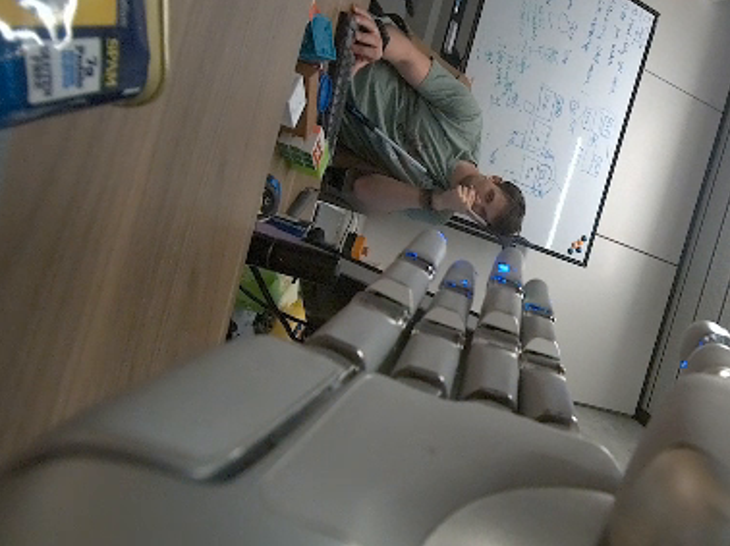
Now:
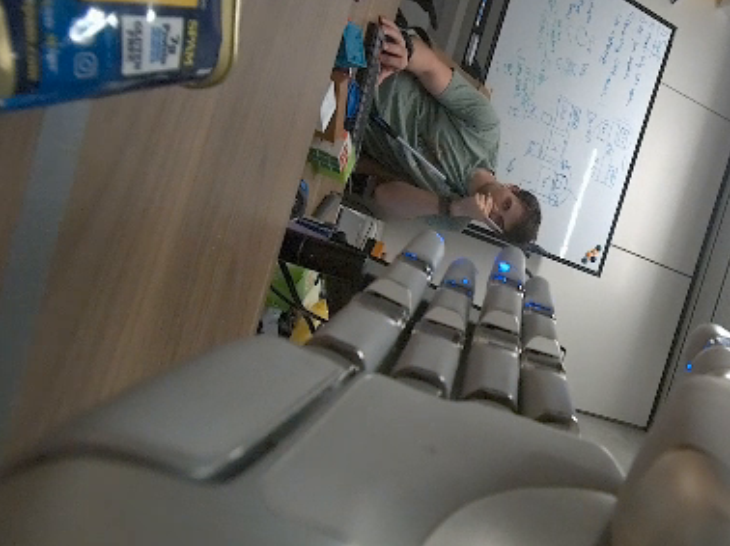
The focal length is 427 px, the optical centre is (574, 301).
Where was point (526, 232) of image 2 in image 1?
[510, 224]
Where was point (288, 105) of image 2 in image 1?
[246, 108]
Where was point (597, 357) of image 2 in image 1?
[585, 348]
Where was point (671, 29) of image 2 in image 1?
[654, 16]
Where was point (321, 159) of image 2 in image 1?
[293, 155]
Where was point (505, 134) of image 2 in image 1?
[486, 124]
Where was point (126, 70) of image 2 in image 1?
[34, 98]
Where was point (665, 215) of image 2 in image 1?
[650, 203]
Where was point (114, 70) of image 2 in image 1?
[19, 100]
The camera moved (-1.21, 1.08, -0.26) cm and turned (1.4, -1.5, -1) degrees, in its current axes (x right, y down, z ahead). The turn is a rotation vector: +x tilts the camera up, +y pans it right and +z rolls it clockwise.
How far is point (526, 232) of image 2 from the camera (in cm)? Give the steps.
In image 1: (510, 224)
Lens distortion: small
With the camera's turn undone = (510, 224) rotated by (-1.4, 1.5, 1) degrees = (523, 234)
Shift in x = 523 - 526 = -3 px, too small to triangulate
Estimated depth ≈ 160.1 cm
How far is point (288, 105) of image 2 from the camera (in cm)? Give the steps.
In image 1: (246, 108)
Lens distortion: small, but non-square pixels can throw off triangulation
Estimated depth ≈ 33.8 cm
